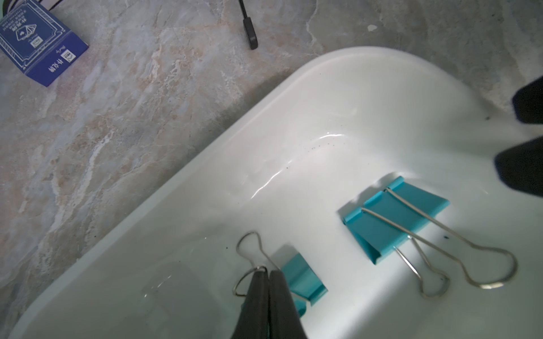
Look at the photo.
- Which side should the gripper move toward to increase its distance from the box located at (44, 50)?
= right
- If the box located at (44, 50) marks the destination, how far should the teal binder clip located at (398, 211) travel left/right, up/down and forward/back as the camera sees it? Answer in metres. Positive means right and down and forward.
= (-0.304, -0.137, 0.068)
